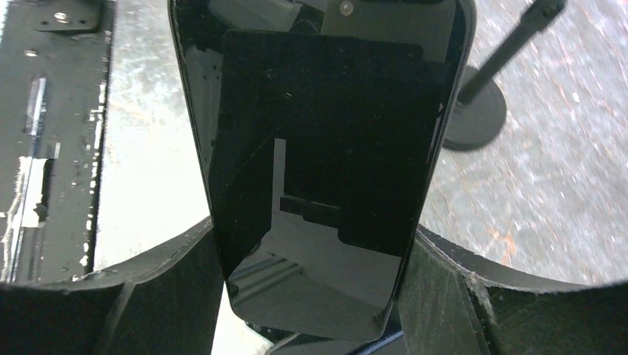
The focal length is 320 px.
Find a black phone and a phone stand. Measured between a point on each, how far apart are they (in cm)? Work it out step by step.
Black phone: pixel (338, 69), depth ≈ 7.8 cm
Phone stand: pixel (478, 117), depth ≈ 35.3 cm
Gap in the image plane ≈ 18.2 cm
Depth gap = 35.3 - 7.8 = 27.5 cm
Distance = sqrt(gap in the image plane^2 + depth gap^2) = sqrt(18.2^2 + 27.5^2) = 33.0 cm
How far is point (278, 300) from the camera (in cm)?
13.3
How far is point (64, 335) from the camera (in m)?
0.053
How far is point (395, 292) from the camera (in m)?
0.122
